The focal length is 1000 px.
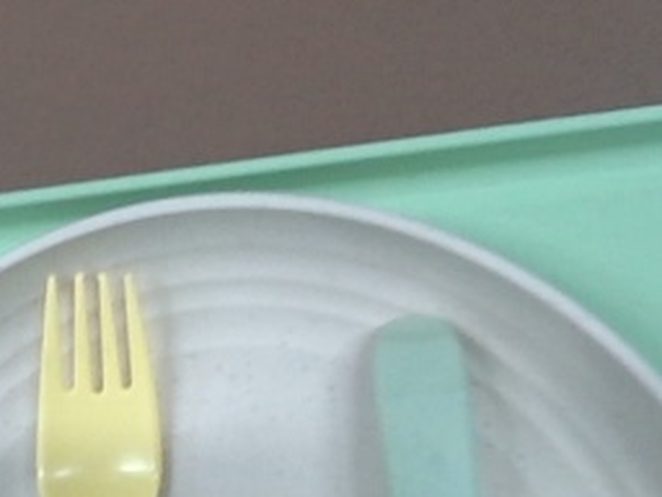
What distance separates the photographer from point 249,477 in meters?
0.204

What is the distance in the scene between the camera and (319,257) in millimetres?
200

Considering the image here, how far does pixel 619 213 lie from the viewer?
21.3cm

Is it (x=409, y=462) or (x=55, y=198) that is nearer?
(x=409, y=462)

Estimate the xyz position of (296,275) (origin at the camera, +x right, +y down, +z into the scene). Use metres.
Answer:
(-0.007, 0.005, 0.204)

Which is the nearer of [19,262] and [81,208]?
[19,262]

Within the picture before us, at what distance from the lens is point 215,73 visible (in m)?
0.227

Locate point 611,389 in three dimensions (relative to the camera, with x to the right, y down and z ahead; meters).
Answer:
(0.051, 0.026, 0.189)

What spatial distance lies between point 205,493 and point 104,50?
104 millimetres

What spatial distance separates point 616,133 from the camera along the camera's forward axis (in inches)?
8.34

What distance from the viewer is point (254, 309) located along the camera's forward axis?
8.12 inches

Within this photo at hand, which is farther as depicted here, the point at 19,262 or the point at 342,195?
the point at 342,195

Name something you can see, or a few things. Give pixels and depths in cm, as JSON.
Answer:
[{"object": "fork", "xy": [99, 464], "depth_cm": 19.8}, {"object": "pale green spoon handle", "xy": [427, 464], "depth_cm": 18.6}, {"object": "plate", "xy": [265, 361], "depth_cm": 20.7}]

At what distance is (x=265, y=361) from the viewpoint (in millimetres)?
207

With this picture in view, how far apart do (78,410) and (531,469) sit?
0.091 metres

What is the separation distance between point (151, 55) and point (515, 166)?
0.086 meters

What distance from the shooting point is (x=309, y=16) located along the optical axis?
0.228m
